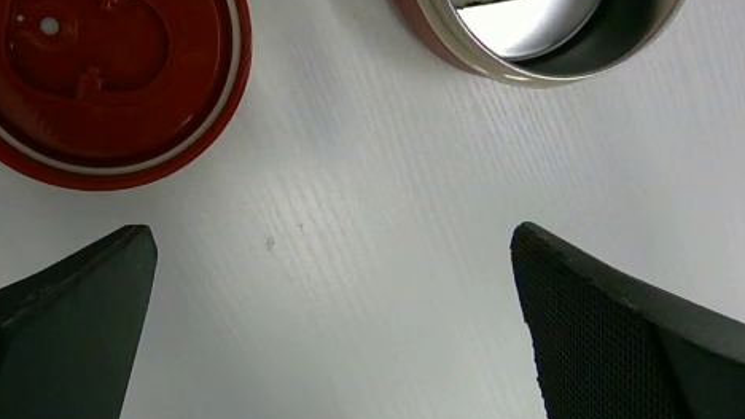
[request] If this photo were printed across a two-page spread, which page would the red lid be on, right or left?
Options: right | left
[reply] left
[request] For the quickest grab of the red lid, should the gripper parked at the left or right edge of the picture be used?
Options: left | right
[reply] left
